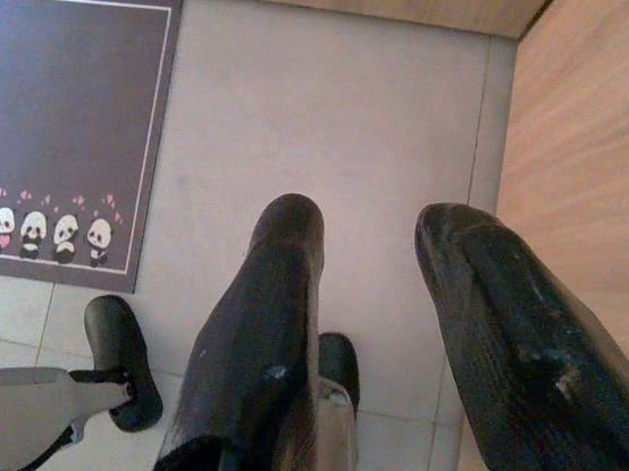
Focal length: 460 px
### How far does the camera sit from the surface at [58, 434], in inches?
17.8

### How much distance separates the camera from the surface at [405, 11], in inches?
24.5

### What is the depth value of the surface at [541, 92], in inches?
21.1

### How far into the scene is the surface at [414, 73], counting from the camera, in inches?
26.0

